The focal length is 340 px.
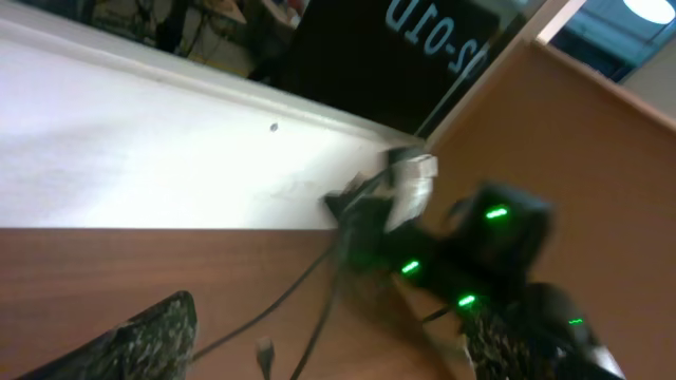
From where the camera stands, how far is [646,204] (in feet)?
2.32

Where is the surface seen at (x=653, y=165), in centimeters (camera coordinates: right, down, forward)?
(65.3, -5.3, 70.4)

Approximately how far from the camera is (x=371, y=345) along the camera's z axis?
896mm

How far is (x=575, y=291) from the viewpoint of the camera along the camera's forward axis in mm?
790

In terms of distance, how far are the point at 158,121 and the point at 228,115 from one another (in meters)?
0.12

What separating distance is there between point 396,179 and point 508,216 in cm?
10.7

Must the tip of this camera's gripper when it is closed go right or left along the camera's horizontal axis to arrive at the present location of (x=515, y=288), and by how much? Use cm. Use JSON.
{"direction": "right", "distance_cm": 15.4}

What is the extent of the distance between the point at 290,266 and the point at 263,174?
281 millimetres

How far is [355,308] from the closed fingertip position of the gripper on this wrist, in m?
0.92

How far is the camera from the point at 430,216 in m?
1.11

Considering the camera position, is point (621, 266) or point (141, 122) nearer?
point (141, 122)

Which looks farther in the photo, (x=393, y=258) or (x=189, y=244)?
(x=189, y=244)

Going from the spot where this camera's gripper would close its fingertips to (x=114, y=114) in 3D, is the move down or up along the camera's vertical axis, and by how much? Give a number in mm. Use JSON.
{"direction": "up", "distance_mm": 158}

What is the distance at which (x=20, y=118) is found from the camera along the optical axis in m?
0.49

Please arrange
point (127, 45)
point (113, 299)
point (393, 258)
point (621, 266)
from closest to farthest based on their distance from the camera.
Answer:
point (393, 258)
point (127, 45)
point (113, 299)
point (621, 266)

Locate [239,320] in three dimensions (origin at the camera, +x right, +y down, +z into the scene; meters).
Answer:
(-0.214, 0.279, 0.736)

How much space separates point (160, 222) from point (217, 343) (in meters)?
0.30

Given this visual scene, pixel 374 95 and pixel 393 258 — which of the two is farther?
pixel 374 95

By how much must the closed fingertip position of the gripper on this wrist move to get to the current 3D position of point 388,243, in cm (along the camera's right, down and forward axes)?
(5.0, 1.9, 24.7)

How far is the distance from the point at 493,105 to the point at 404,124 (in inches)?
10.13

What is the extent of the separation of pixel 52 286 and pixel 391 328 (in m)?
0.80

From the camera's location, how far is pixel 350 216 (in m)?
0.37

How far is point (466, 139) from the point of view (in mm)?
1035

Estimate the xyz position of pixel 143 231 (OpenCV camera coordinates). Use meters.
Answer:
(-0.437, 0.091, 0.761)

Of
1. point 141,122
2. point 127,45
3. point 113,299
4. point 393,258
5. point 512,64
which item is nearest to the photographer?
point 393,258

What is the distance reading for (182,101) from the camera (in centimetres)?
59.1

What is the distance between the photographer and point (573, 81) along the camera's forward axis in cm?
82.3
